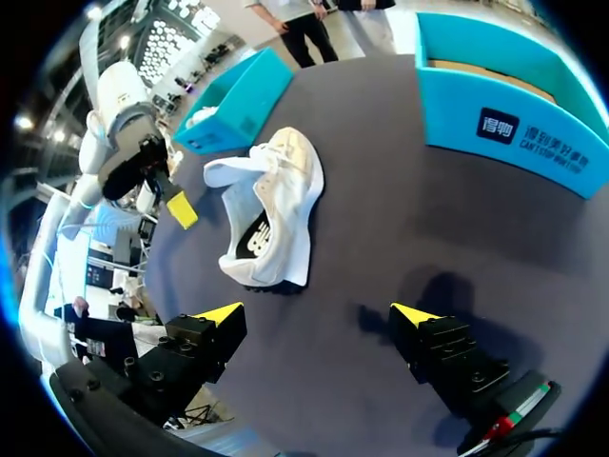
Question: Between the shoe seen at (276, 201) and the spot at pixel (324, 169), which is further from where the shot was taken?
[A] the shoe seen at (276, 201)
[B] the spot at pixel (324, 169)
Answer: B

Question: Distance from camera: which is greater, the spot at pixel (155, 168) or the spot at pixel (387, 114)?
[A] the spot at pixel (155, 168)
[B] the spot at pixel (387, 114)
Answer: B

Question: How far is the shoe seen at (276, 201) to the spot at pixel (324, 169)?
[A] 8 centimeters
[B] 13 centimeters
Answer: B

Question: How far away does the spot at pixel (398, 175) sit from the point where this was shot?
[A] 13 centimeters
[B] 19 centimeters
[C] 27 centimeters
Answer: C

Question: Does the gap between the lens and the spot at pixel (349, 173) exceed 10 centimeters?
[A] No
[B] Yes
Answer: B

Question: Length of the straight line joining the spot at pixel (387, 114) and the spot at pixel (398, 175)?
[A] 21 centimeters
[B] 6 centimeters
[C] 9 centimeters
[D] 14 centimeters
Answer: D

